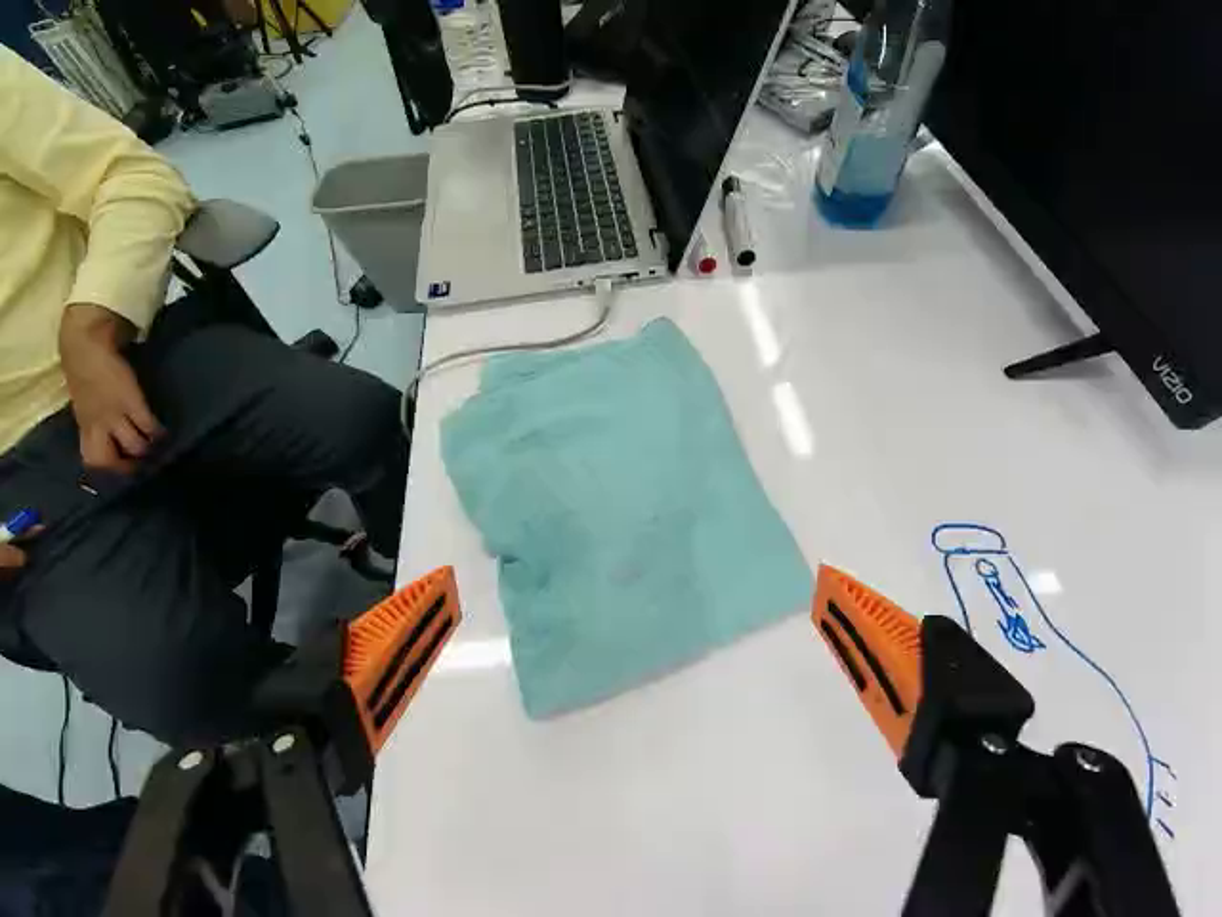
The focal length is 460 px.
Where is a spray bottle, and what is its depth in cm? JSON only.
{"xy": [879, 127], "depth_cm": 36.8}
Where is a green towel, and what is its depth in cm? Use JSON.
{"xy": [623, 507], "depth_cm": 27.0}
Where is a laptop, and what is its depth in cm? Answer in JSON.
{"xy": [552, 199], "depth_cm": 45.6}
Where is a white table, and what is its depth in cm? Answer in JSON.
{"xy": [631, 841], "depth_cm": 21.5}
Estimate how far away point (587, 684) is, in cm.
24.1
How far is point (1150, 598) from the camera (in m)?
0.26
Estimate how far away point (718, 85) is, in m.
0.33
